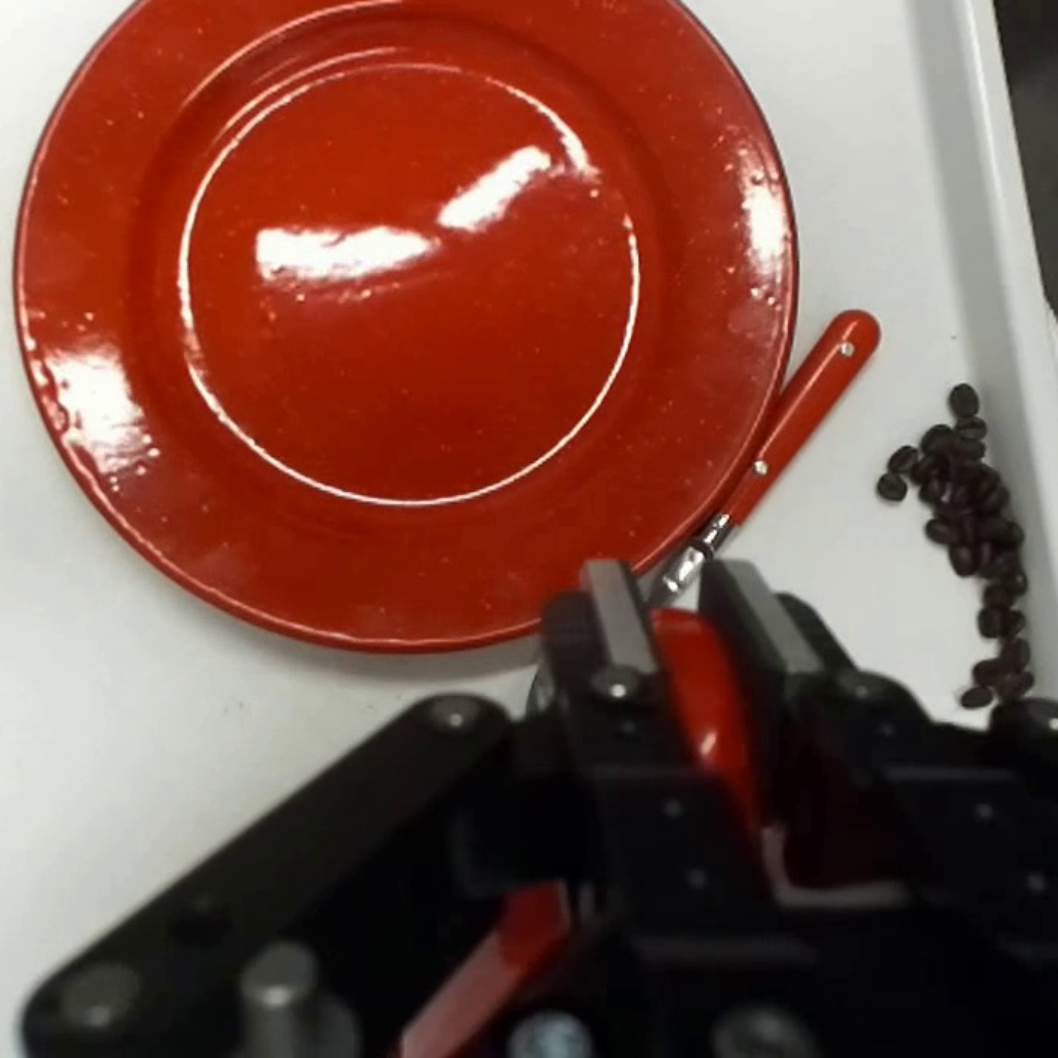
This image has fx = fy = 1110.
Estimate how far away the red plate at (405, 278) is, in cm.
36.8
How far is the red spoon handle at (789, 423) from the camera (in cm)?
39.4
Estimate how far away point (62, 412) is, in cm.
36.2
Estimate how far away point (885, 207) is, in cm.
39.9
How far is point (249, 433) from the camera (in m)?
0.376
